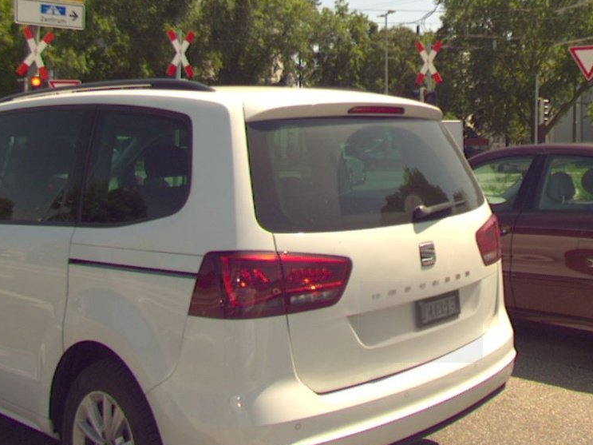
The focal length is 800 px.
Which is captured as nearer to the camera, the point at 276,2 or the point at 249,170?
the point at 249,170

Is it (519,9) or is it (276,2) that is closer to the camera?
(276,2)

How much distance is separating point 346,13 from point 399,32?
4486 mm

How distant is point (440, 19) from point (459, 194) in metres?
69.4

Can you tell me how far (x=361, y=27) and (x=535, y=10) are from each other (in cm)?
1351

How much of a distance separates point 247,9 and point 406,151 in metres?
51.9

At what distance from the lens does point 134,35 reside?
173 ft

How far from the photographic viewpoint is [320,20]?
185 feet

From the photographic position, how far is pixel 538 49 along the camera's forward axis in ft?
235

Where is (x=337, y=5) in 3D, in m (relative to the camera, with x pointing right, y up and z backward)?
(3.16, 16.23, -60.11)

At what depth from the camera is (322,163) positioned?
2.82 m

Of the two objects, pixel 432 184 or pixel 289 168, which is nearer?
pixel 289 168

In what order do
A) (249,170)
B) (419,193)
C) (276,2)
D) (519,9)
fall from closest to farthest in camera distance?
(249,170), (419,193), (276,2), (519,9)

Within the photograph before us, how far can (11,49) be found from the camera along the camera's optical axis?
5125 cm

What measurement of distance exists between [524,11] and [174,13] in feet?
84.8

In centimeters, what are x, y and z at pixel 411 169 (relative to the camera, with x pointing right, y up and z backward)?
(45, 20, -308)

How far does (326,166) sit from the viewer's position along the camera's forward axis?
2840 mm

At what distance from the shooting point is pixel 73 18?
832 inches

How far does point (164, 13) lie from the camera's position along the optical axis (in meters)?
52.6

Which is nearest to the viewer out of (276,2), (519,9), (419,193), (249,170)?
(249,170)

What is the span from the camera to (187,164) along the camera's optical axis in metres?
2.79

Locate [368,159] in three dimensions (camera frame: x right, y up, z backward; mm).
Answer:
(267, 226, -2911)

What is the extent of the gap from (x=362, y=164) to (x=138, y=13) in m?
51.4
